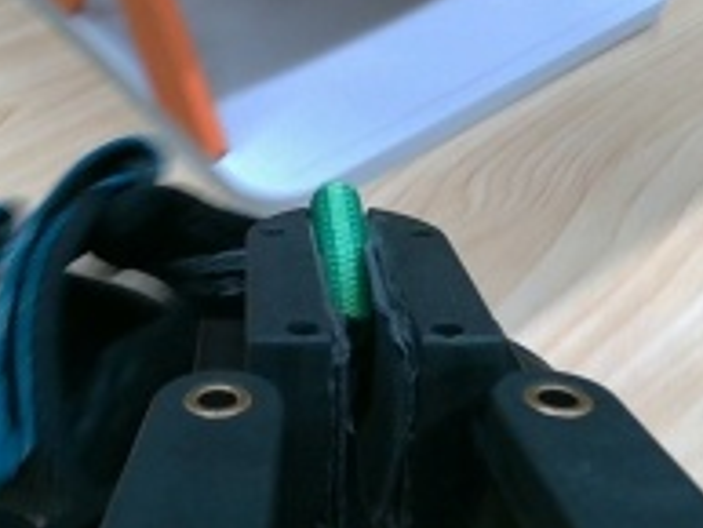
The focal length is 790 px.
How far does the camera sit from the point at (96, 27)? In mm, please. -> 324
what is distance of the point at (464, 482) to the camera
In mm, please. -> 90
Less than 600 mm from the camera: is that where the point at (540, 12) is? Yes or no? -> Yes.
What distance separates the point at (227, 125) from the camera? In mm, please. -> 294
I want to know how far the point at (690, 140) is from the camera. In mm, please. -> 331
